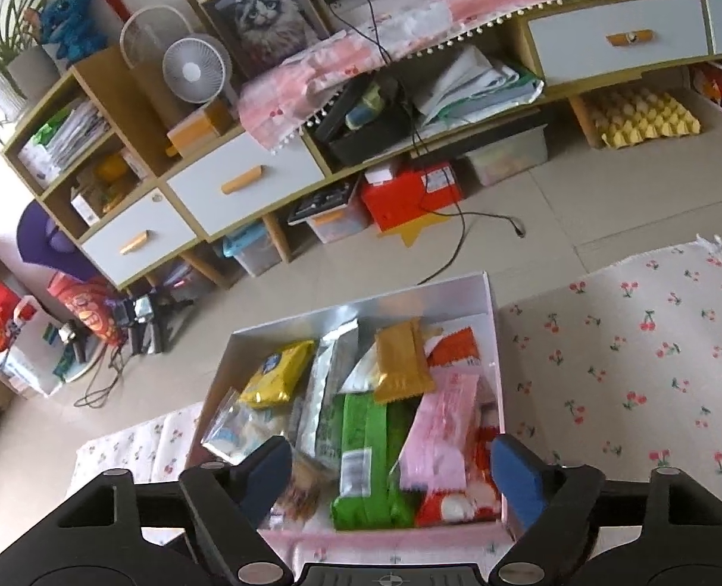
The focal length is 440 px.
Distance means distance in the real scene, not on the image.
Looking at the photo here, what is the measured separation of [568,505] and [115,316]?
1515 mm

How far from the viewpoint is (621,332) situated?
0.920 feet

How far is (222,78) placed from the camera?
0.954 metres

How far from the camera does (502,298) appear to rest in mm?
787

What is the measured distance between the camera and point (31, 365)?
1415 mm

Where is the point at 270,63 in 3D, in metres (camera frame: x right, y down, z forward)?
(-0.247, -0.613, 1.058)

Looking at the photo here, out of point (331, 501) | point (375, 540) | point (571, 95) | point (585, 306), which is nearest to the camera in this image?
point (375, 540)

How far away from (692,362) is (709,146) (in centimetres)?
92.9

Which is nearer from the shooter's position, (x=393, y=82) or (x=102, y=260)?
(x=393, y=82)

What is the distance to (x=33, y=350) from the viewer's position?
141.0 centimetres

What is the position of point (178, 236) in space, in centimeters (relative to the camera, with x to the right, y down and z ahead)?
(-49.2, -15.9, 112.2)

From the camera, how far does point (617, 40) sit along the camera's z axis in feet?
2.414

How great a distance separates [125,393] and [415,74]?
1195mm

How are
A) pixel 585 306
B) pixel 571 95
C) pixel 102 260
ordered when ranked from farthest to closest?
pixel 102 260 → pixel 571 95 → pixel 585 306

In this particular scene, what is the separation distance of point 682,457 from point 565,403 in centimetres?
9.0

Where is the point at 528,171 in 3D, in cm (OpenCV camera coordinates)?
(40.6, -30.9, 101.7)

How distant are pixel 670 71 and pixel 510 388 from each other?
1.286 meters

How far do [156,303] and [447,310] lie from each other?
3.647 feet

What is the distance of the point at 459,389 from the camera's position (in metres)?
0.269

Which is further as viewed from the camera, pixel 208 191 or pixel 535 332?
pixel 208 191

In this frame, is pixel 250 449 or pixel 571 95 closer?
pixel 250 449

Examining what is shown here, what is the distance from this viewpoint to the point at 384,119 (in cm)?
91.0

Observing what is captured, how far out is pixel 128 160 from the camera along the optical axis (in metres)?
1.113
